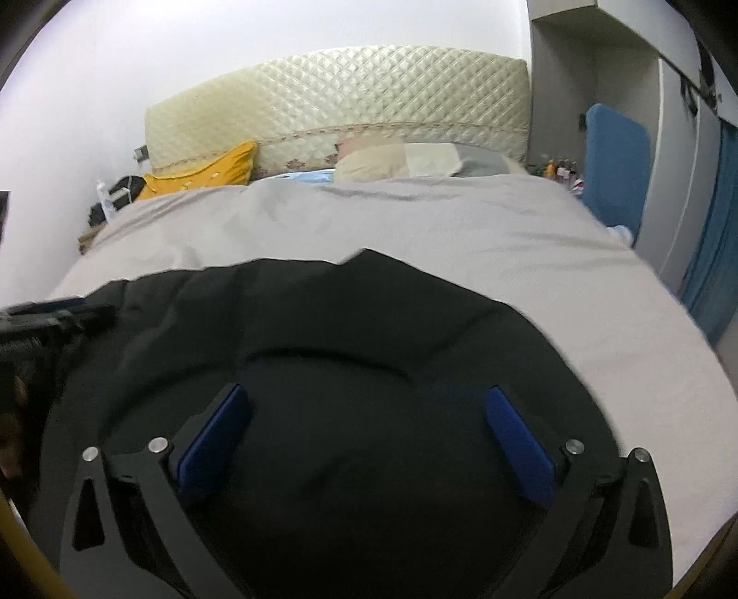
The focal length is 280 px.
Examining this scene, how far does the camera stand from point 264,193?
0.66 metres

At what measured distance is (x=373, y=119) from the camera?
914 millimetres

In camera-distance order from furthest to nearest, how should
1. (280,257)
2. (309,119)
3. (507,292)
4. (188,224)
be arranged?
1. (309,119)
2. (188,224)
3. (280,257)
4. (507,292)

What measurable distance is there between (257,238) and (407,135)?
767 millimetres

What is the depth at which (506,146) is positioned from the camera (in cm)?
92.8

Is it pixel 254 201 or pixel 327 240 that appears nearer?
pixel 327 240

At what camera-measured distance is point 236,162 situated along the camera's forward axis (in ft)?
2.89

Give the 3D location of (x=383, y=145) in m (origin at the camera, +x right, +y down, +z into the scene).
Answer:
(0.060, -0.519, 0.826)

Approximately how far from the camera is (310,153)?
1006 mm

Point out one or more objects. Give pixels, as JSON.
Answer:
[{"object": "bedside stand", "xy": [92, 236]}, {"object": "blue chair", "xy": [615, 152]}]

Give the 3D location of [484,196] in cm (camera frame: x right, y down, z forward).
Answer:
(27.5, -24.6, 58.3)

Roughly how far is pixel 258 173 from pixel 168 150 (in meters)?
0.51

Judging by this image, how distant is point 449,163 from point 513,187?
225 millimetres

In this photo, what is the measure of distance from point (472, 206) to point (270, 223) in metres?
0.43

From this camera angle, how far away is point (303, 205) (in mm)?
618

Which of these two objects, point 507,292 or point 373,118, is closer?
point 507,292

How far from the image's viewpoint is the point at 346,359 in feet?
0.46

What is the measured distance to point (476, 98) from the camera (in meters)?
0.82
